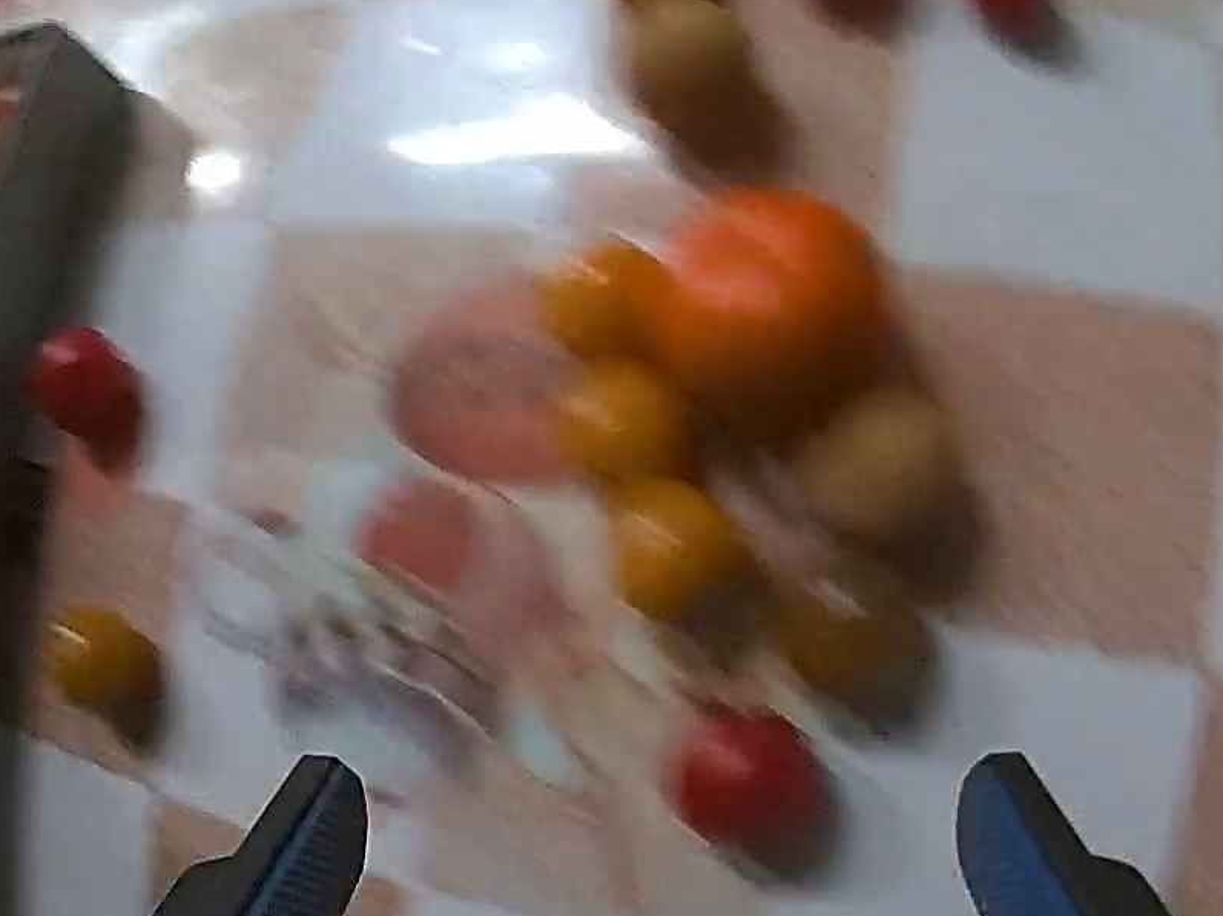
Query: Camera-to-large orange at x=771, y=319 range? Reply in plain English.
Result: Maybe 13.2 centimeters.
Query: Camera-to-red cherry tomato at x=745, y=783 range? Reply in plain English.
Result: Maybe 13.6 centimeters.
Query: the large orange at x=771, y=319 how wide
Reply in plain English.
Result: I'd estimate 3.6 centimeters.
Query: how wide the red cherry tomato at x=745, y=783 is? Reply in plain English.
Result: Probably around 2.5 centimeters.
